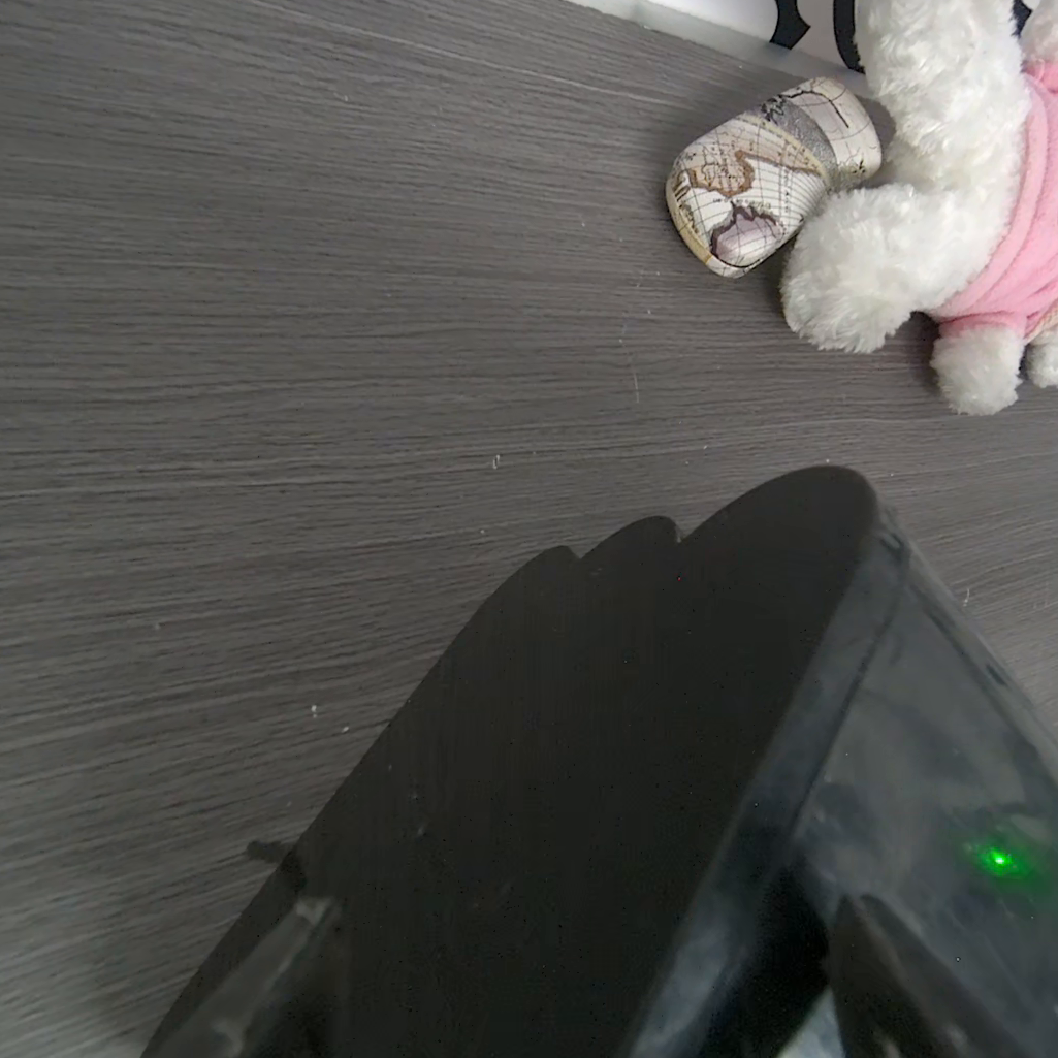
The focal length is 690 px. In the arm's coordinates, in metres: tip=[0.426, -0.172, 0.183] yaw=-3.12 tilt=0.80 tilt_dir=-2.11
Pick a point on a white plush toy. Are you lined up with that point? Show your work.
White plush toy: pixel (1027, 230)
Going straight down, the gripper lands at: (575, 941)
Gap right in the image ~ 0.333 m
Gap up in the image ~ 0.263 m
Image right, in the arm's axes = (cos(yaw), sin(yaw)) = (cos(-3.12), sin(-3.12)) = (-1.000, -0.022)
Image up, in the arm's axes = (-sin(yaw), cos(yaw)) = (0.022, -1.000)
Move = gap right * image right + gap up * image up = 0.333 * (-1.000, -0.022) + 0.263 * (0.022, -1.000) = (-0.327, -0.270) m
Goal = tip + move = (0.426, -0.172) + (-0.327, -0.270) = (0.099, -0.442) m
Distance to move = sqrt((-0.327)**2 + (-0.270)**2) = 0.424 m
Lined up (within 0.02 m)? 0.424 >= 0.02, so no
